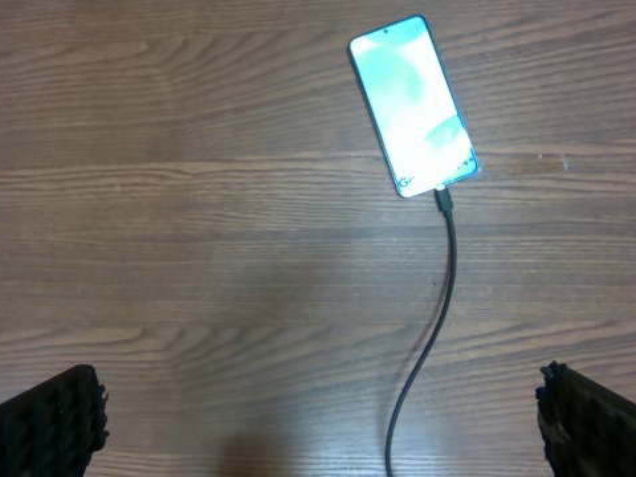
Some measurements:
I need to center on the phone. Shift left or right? For the phone, it's right.
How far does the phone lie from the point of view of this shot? Estimated at 39.2 centimeters.
